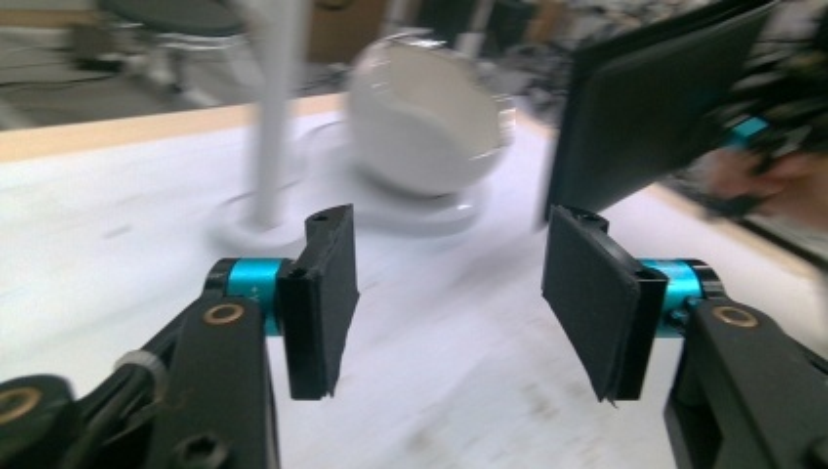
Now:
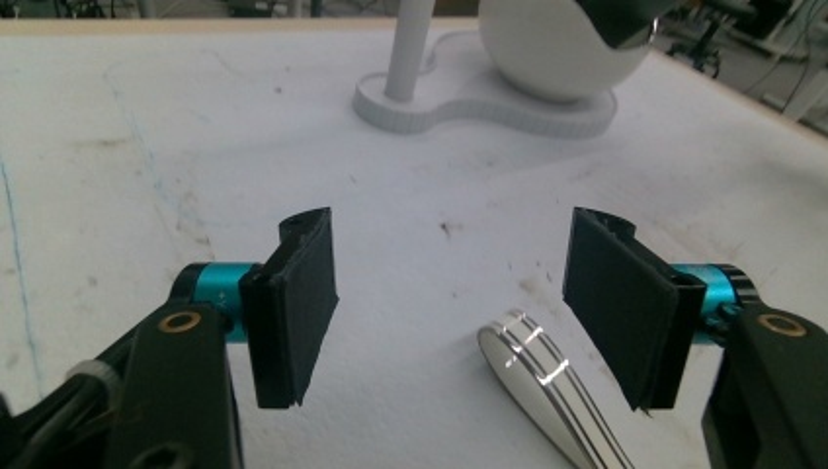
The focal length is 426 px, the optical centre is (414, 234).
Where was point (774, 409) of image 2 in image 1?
on the gripper
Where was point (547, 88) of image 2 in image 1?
[418, 190]
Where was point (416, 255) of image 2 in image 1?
[297, 430]
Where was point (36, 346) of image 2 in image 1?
out of view
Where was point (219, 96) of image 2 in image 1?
[39, 253]
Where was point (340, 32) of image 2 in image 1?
[196, 136]
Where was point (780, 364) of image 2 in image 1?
on the gripper
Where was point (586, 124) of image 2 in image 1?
[459, 217]
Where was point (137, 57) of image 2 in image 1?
out of view
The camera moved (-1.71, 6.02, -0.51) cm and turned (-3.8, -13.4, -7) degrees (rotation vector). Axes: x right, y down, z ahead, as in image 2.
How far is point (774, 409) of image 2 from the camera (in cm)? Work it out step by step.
Same point in image 1: it moves with the camera, so can't triangulate
Depth ≈ 5.4 cm
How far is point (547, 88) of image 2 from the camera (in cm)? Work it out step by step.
Same point in image 1: (418, 190)
Lens distortion: small
Without the rotation = (418, 190) rotated by (3.8, 13.4, 7) degrees = (527, 166)
Disparity in y = 166 − 88 = 78 px
Pixels from centre = 166 − 234 = -68 px
Depth = (focal length × move down − pixels from centre × move ahead) ÷ disparity = (426 × 6.02 − (-68) × (-0.51)) ÷ 78 = (2564.52 − 34.68) ÷ 78 = 2529.84 ÷ 78 = 32.4 cm
